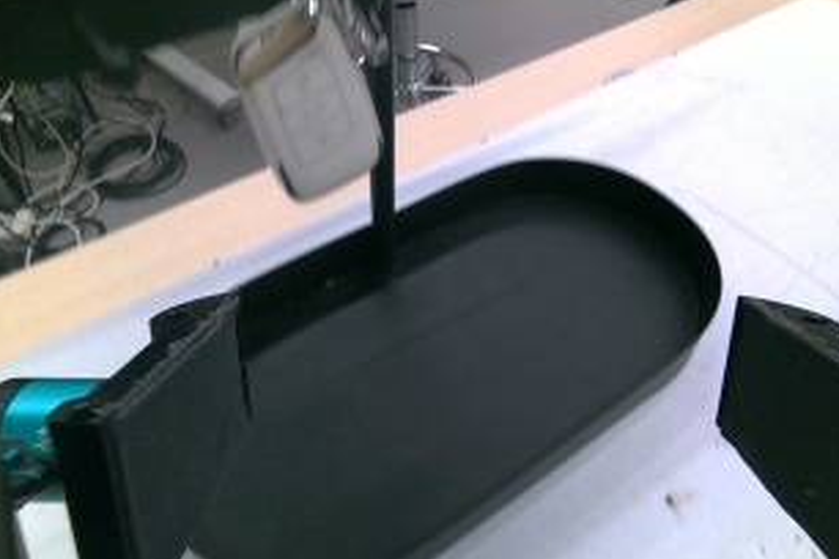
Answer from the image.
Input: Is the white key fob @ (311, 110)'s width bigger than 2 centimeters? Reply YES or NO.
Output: YES
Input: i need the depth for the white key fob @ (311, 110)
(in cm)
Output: Around 19.5 centimeters
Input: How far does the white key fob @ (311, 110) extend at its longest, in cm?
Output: Around 6.2 centimeters
